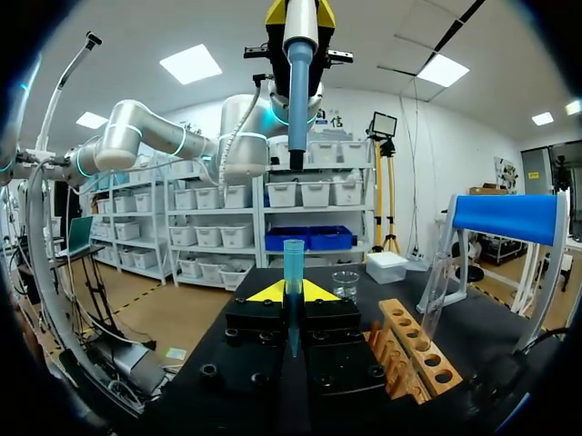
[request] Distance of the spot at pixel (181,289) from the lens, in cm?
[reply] around 192.8 cm
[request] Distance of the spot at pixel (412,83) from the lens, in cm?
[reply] around 184.2 cm
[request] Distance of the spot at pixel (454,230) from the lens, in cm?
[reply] around 30.9 cm
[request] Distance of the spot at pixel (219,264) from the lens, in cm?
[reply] around 193.8 cm
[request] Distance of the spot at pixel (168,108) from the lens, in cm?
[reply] around 231.3 cm
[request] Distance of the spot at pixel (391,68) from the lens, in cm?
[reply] around 164.7 cm
